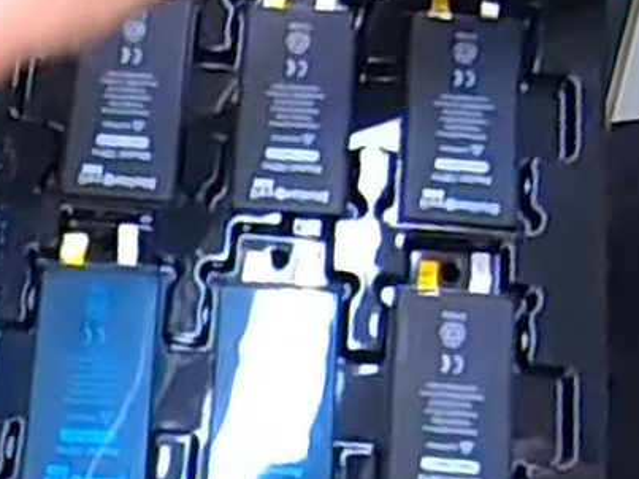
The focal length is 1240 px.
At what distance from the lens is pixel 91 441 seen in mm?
429

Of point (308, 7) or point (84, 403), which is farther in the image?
point (308, 7)

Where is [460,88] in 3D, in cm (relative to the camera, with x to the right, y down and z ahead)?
(5.3, -5.7, 46.8)

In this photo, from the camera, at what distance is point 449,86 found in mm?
468

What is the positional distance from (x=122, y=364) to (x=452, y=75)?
0.534 ft

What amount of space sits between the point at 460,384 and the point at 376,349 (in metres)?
0.03

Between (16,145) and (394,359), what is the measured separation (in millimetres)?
157

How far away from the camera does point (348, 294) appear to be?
1.467 feet

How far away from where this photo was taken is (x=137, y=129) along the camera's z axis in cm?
45.8

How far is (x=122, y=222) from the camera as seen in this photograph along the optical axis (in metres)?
0.45

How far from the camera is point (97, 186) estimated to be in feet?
1.48

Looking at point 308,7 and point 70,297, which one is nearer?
point 70,297

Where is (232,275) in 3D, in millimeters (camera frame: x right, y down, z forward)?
(-32, 13, 448)

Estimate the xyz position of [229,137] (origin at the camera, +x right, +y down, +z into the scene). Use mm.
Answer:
(-34, -38, 459)

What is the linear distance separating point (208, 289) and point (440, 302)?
0.08 meters

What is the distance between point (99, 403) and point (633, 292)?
258 millimetres

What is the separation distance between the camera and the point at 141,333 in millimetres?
440

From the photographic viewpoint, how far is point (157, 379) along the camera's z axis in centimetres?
43.6

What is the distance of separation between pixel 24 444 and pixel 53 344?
0.117 feet

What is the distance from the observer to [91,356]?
436mm
